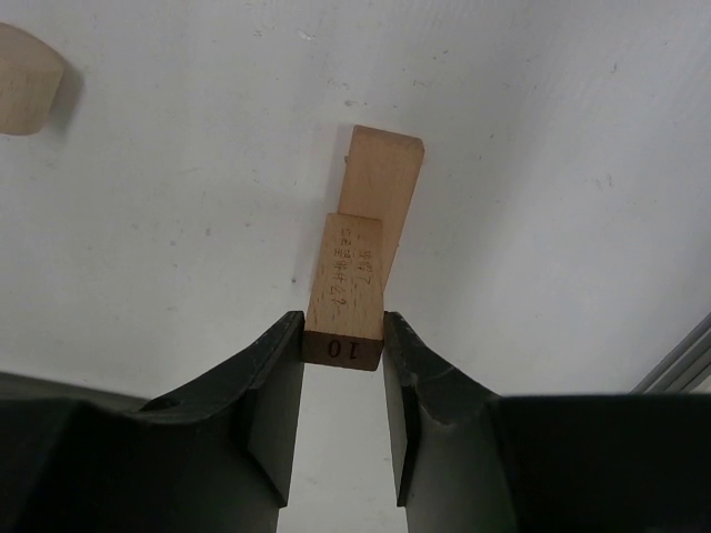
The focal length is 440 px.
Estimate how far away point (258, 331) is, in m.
0.246
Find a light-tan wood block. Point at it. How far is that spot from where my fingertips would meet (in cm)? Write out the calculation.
Where the fingertips would meet: pixel (341, 320), depth ≈ 14.9 cm
Light-tan wood block: pixel (30, 67), depth ≈ 15.3 cm
Forward = object depth - fingertip depth = 15.3 - 14.9 = 0.4 cm
Right of the fingertips ≈ -11.1 cm
Down from the fingertips ≈ -8.9 cm
Distance = sqrt(forward^2 + right^2 + down^2) = sqrt(0.4^2 + (-11.1)^2 + (-8.9)^2) = 14.2 cm
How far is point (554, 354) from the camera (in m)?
0.249
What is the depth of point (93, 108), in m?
0.179
